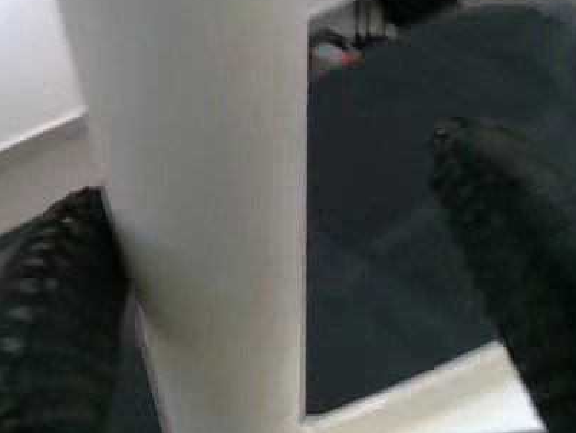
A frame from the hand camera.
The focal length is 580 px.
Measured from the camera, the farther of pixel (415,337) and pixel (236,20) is pixel (415,337).
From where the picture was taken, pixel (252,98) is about three inches away.
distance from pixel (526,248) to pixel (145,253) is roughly two inches
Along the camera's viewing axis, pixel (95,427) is three inches out.
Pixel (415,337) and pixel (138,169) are ten inches apart.
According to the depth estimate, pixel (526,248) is three inches from the camera.
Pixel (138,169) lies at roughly three inches from the camera.
